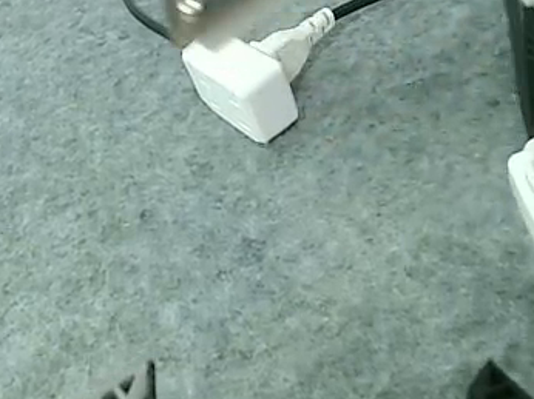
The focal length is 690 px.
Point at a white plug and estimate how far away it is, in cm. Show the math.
Location: (239, 77)
Opposite edges: (259, 41), (282, 131)
Size in the image = √((282 - 259)² + (131 - 41)²) = 93 px
True size ≈ 3.5 cm
Distance from the camera = focal length · true size / size in the image = 690 · 3.5 / 93 = 26.0 cm
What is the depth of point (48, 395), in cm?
24.7
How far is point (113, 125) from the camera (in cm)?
31.6
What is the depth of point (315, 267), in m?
0.237
